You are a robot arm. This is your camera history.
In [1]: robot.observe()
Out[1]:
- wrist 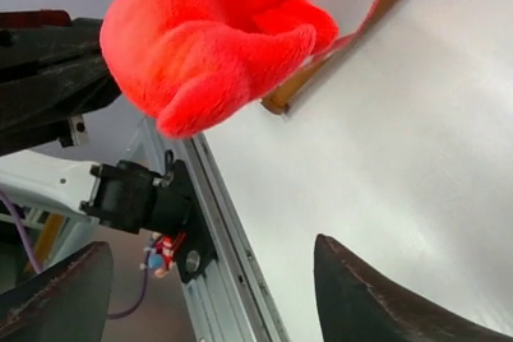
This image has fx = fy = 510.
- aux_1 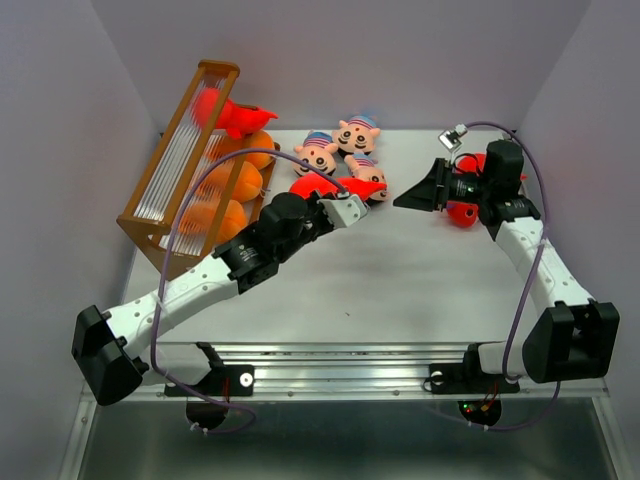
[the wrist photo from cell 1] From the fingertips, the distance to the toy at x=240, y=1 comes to 4 in.
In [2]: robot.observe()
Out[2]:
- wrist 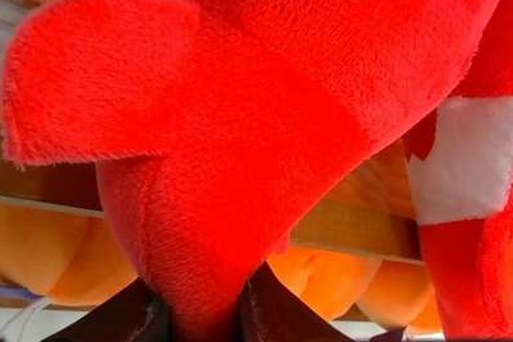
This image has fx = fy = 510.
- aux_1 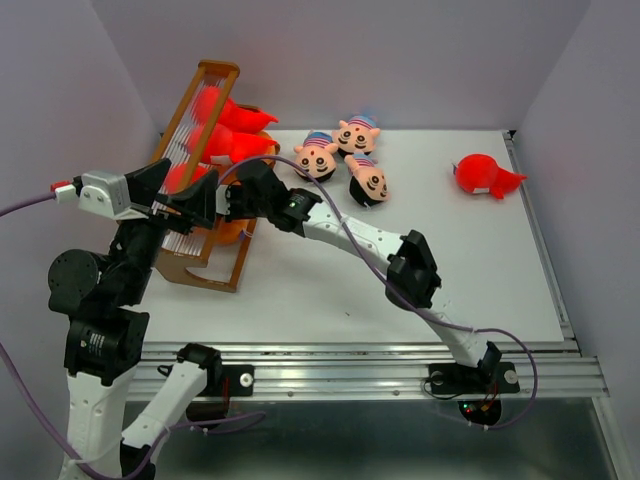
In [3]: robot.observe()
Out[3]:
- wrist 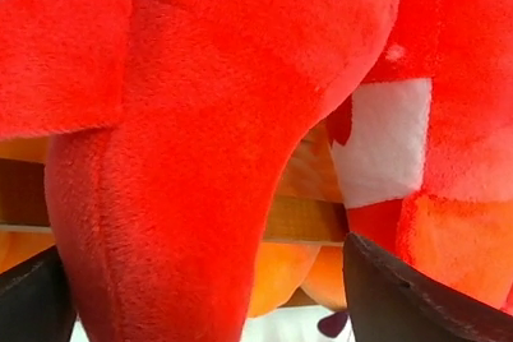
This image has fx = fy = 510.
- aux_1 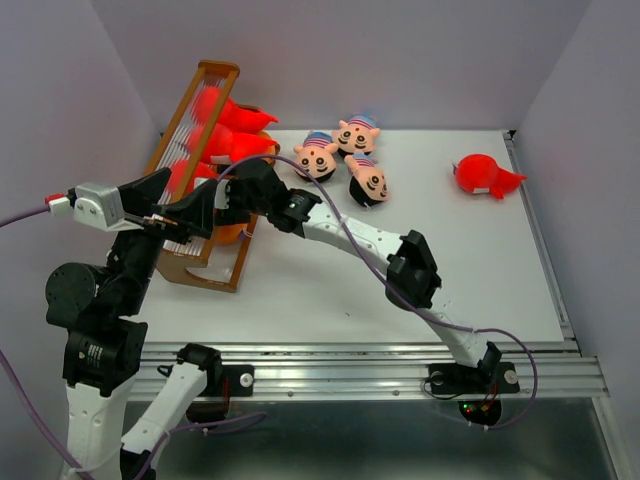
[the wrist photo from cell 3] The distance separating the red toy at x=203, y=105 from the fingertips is 2 in.
